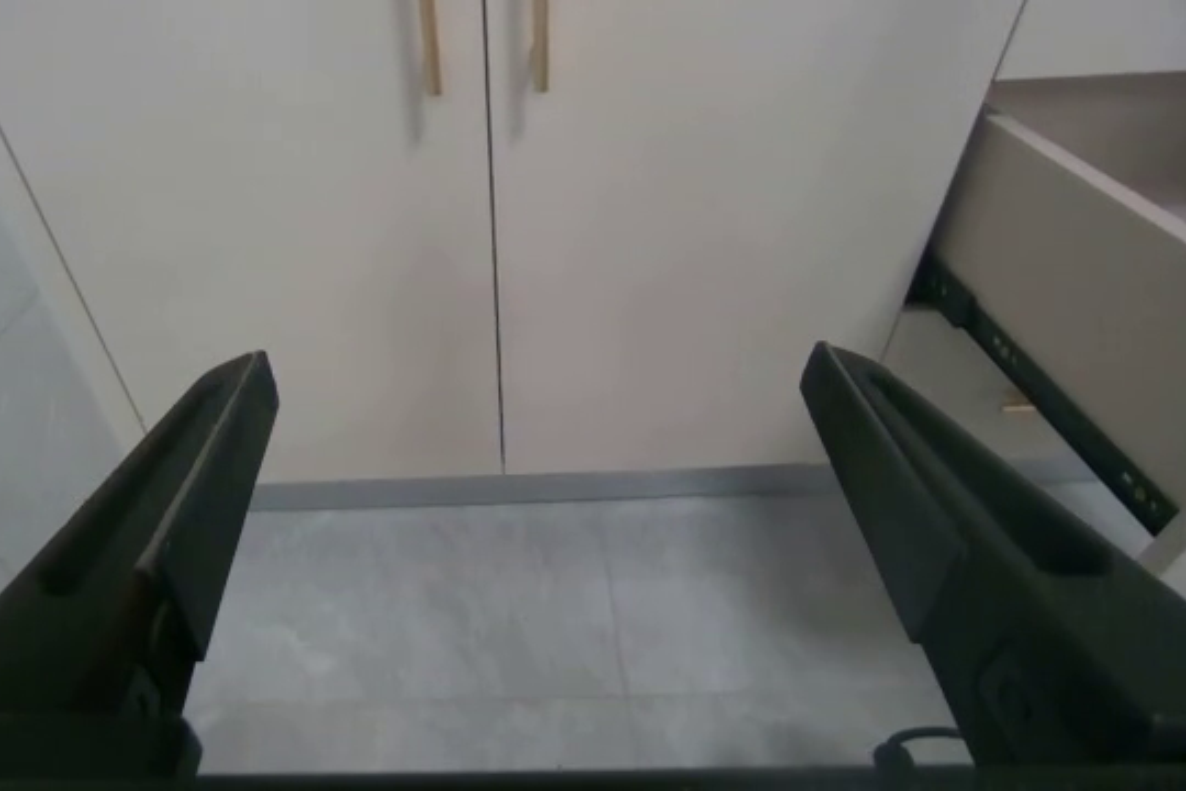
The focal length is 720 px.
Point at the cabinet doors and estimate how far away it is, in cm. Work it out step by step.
Position in the image: (668, 223)
Endpoints: (497, 235), (927, 235)
Size in the image = 927 - 497 = 430 px
Physical size: about 41.6 cm
Distance = focal length * physical size / size in the image = 720 * 41.6 / 430 = 69.7 cm
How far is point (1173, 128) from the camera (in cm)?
65.6
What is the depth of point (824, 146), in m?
0.62
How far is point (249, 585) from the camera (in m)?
0.92
